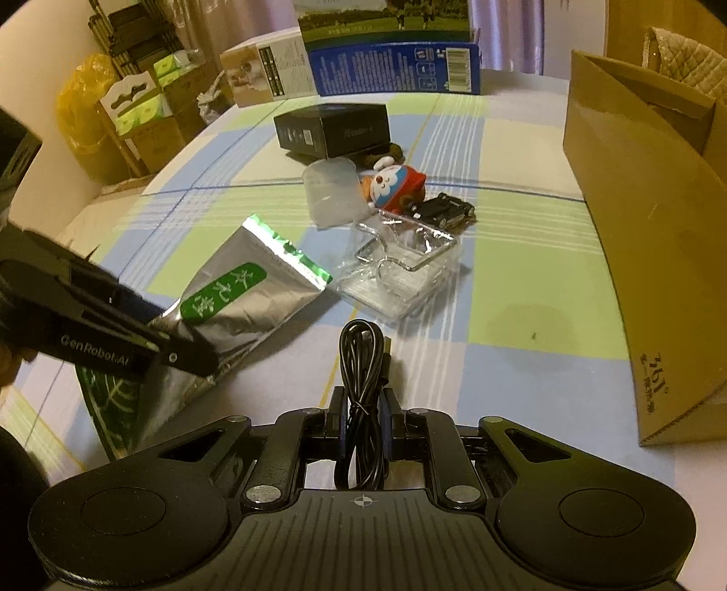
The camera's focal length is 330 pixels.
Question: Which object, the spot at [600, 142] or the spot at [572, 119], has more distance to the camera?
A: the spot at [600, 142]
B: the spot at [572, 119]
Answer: B

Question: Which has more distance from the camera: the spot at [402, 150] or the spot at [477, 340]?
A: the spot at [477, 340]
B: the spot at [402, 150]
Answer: B

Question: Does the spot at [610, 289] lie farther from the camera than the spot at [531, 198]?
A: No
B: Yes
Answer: A

